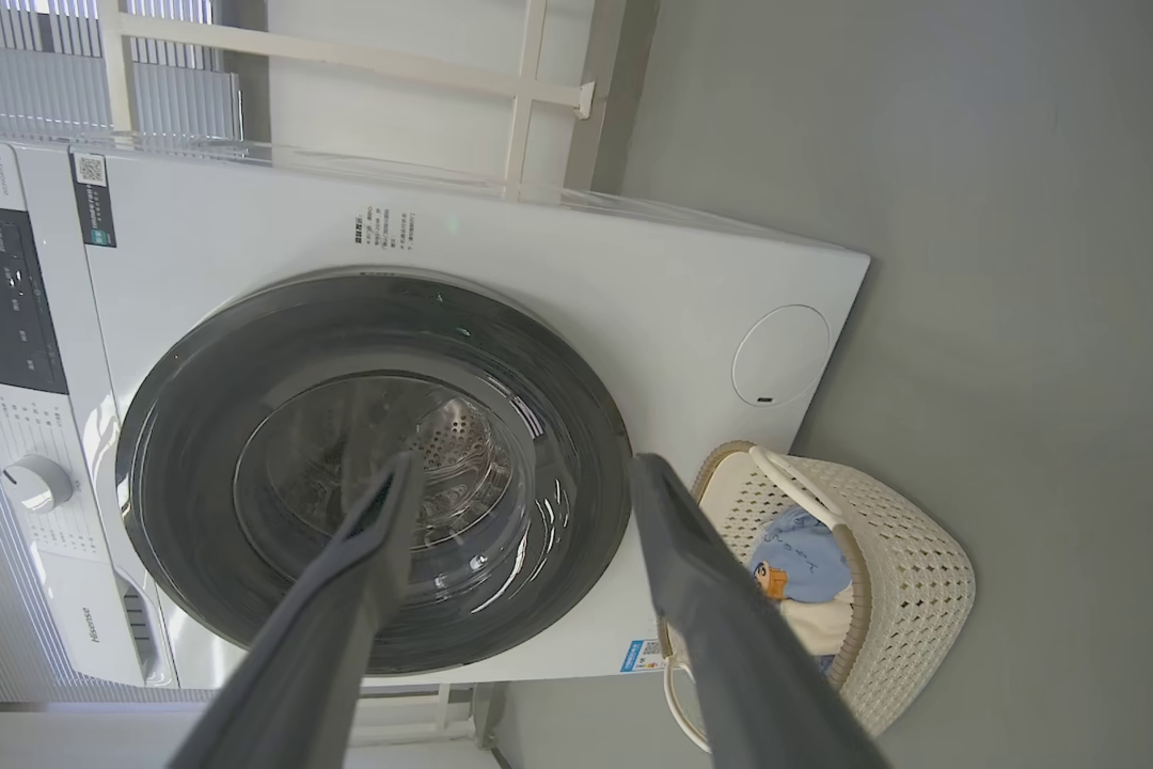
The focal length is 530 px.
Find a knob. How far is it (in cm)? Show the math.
Location: (35, 482)
Endpoints: (21, 458), (53, 509)
Apparent span = sqrt((53 - 21)^2 + (509 - 458)^2) = 60 px
Real span ≈ 5.4 cm
Depth = focal length * real span / apparent span = 530 * 5.4 / 60 = 47.7 cm
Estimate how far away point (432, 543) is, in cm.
60.2
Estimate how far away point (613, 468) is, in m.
0.50
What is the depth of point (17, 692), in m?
1.72
